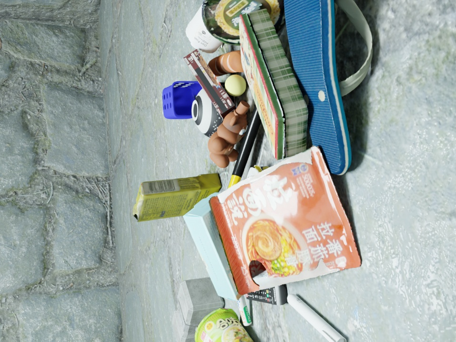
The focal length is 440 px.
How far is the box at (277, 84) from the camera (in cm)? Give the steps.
Opposite edges: (248, 13), (298, 153)
Actual span ≈ 21.7 cm
Span in the image = √((298 − 248)² + (153 − 13)²) = 149 px
Depth = focal length × actual span ÷ span in the image = 440 × 21.7 ÷ 149 = 64.1 cm
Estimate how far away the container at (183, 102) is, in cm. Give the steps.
Opposite edges: (163, 89), (201, 88)
Actual span ≈ 9.2 cm
Span in the image = √((201 − 163)² + (89 − 88)²) = 38 px
Depth = focal length × actual span ÷ span in the image = 440 × 9.2 ÷ 38 = 106.5 cm
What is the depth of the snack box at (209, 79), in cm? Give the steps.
Opposite edges: (190, 52), (228, 112)
Actual span ≈ 13.7 cm
Span in the image = √((228 − 190)² + (112 − 52)²) = 71 px
Depth = focal length × actual span ÷ span in the image = 440 × 13.7 ÷ 71 = 84.9 cm
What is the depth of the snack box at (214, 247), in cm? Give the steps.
Opposite edges: (211, 194), (233, 300)
Actual span ≈ 18.6 cm
Span in the image = √((233 − 211)² + (300 − 194)²) = 108 px
Depth = focal length × actual span ÷ span in the image = 440 × 18.6 ÷ 108 = 75.8 cm
